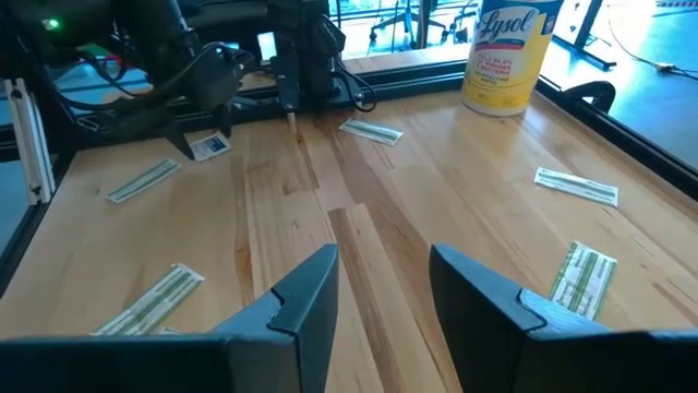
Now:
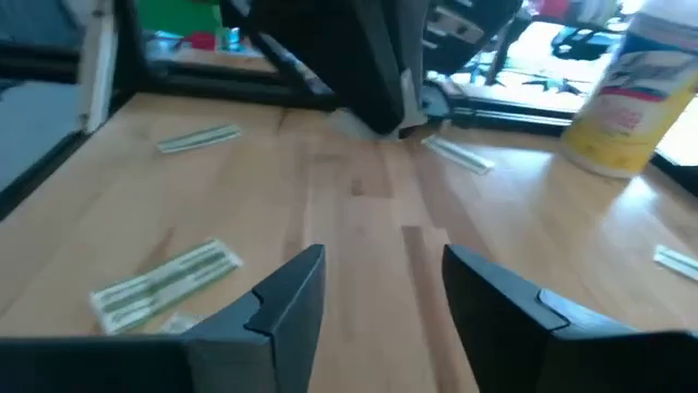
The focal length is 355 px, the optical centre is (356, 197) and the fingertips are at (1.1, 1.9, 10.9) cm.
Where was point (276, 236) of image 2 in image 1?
[227, 248]
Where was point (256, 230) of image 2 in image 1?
[210, 248]
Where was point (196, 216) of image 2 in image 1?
[159, 249]
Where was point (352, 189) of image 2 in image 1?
[283, 189]
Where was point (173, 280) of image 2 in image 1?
[154, 304]
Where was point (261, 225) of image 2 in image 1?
[213, 242]
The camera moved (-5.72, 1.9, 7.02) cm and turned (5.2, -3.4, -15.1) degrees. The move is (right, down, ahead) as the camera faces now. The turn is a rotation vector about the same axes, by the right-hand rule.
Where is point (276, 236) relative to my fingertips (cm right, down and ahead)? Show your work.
Match in image 1: (227, 248)
Lens distortion: small
Corrected for the turn = (227, 248) rotated by (-5.2, 3.4, 15.1) degrees = (236, 247)
Disparity in x = 236 - 276 = -40 px
Pixels from centre = 236 - 356 = -120 px
Depth = (focal length × move right - pixels from centre × move ahead) / disparity = (355 × (-5.72) - (-120) × 7.02) / (-40) = (-2030.6 - (-842.4)) / (-40) = -1188.2 / (-40) = 29.7 cm
Right of the camera = (x - centre x) × depth / focal length = (276 - 356) × 29.7 / 355 = -6.7 cm
Down from the camera = (y - centre y) × depth / focal length = (236 - 197) × 29.7 / 355 = 3.3 cm
From the fingertips = (right, down, depth) - fingertips = (-6.7, 3.3, 29.7) - (1.1, 1.9, 10.9) = (-7.8, 1.4, 18.8) cm
Between the fingers? no
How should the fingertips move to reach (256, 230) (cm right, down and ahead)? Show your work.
Match in image 1: (210, 248)
Lens distortion: small
Corrected for the turn = (210, 248) rotated by (-5.2, 3.4, 15.1) degrees = (220, 242)
Disparity in x = 220 - 256 = -36 px
Pixels from centre = 220 - 356 = -136 px
Depth = (focal length × move right - pixels from centre × move ahead) / disparity = (355 × (-5.72) - (-136) × 7.02) / (-36) = (-2030.6 - (-954.72)) / (-36) = -1075.88 / (-36) = 29.9 cm
Right of the camera = (x - centre x) × depth / focal length = (256 - 356) × 29.9 / 355 = -8.4 cm
Down from the camera = (y - centre y) × depth / focal length = (230 - 197) × 29.9 / 355 = 2.8 cm
From the fingertips = (right, down, depth) - fingertips = (-8.4, 2.8, 29.9) - (1.1, 1.9, 10.9) = (-9.5, 0.9, 19.0) cm
Between the fingers? no
